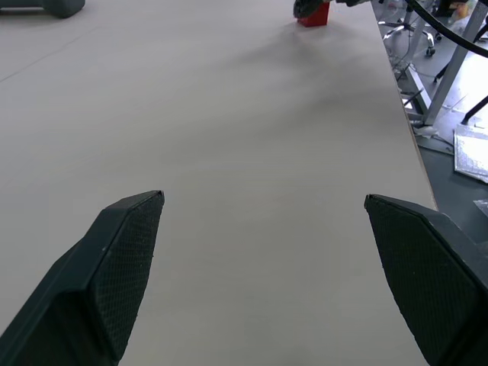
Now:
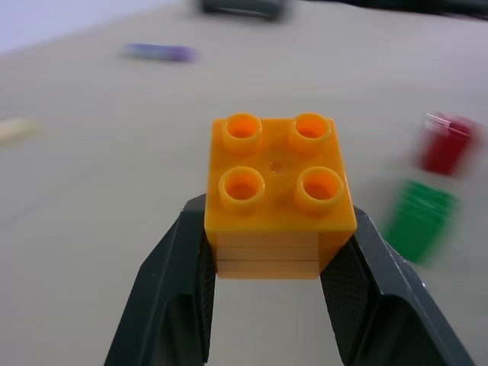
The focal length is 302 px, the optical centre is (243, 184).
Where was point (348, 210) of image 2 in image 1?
moved
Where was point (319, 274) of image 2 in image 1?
on the gripper
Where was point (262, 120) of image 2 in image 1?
moved
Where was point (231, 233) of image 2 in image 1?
moved
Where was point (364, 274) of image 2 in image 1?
on the gripper
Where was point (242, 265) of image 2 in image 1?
moved
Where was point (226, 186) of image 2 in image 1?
moved
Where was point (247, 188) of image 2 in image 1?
moved
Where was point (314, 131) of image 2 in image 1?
moved
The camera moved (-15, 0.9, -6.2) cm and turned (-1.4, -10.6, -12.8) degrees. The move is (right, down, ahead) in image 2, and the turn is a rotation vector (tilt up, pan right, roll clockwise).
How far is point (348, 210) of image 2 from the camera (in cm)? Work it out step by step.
Same point in image 1: it moved, so can't triangulate
Depth: about 6.8 cm
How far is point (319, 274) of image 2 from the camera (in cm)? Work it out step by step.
Same point in image 1: it moves with the camera, so can't triangulate
Depth: about 8.7 cm
